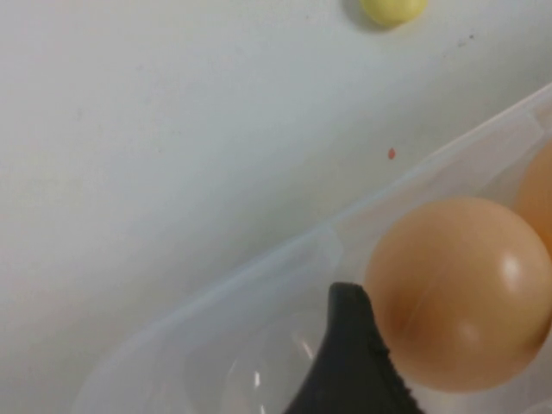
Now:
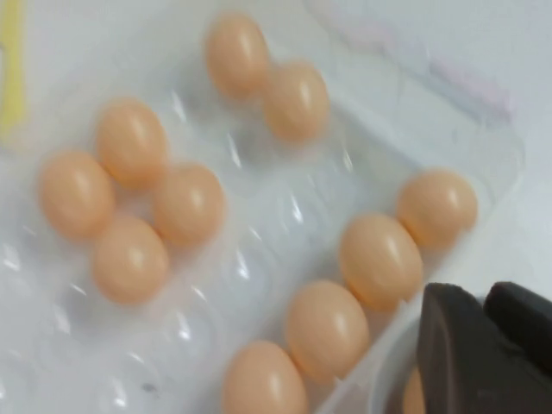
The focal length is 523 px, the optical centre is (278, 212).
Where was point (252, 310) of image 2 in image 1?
out of view
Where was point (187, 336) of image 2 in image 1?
out of view
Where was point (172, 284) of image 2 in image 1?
out of view
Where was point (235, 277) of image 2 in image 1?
out of view
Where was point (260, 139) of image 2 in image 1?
out of view
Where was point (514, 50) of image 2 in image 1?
out of view
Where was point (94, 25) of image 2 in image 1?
out of view
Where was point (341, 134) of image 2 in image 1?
out of view
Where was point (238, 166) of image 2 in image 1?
out of view
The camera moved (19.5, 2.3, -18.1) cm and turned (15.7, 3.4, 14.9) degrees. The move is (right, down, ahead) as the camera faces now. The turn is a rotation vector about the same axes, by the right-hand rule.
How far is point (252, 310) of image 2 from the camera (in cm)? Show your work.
Match in image 1: out of view, so can't triangulate
Depth ~ 30.3 cm
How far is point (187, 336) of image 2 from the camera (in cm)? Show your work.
Match in image 1: out of view, so can't triangulate
Depth ~ 30.1 cm
